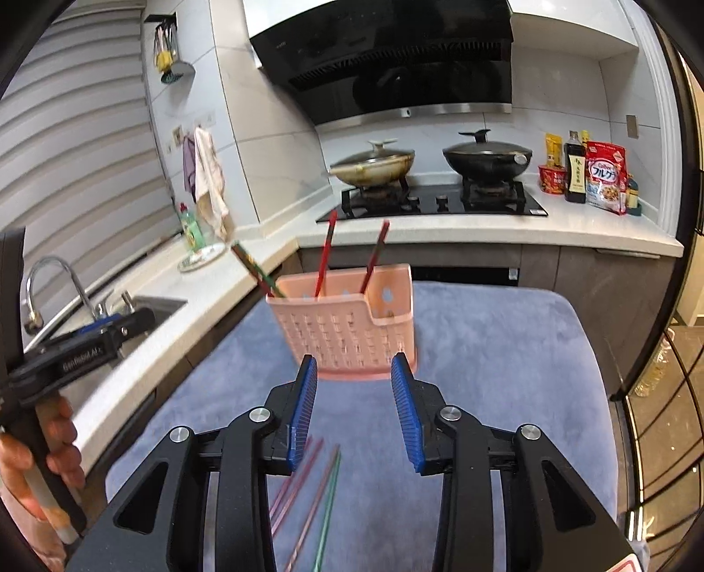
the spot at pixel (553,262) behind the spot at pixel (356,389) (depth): 23.1cm
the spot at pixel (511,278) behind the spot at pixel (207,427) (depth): 34.5cm
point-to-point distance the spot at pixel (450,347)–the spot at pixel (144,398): 57.3cm
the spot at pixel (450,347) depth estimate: 40.9cm
